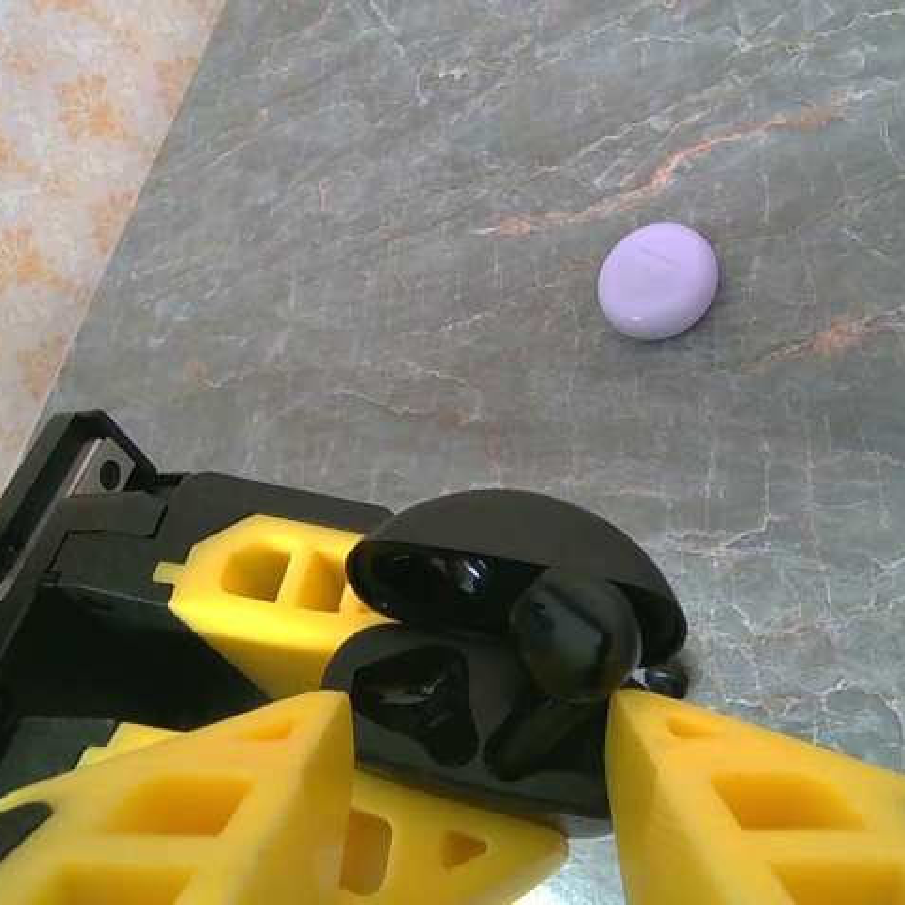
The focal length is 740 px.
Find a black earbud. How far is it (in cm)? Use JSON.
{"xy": [574, 643], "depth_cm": 8.5}
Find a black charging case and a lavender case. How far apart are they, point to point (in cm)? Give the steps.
Black charging case: pixel (430, 632), depth ≈ 10.8 cm
Lavender case: pixel (660, 279), depth ≈ 29.4 cm
Gap in the image plane ≈ 12.3 cm
Depth gap = 29.4 − 10.8 = 18.6 cm
Distance = √(gap in the image plane² + depth gap²) = √(12.3² + 18.6²) = 22.3 cm
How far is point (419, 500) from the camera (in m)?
0.353
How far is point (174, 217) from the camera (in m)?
0.553
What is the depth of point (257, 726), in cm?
7.9
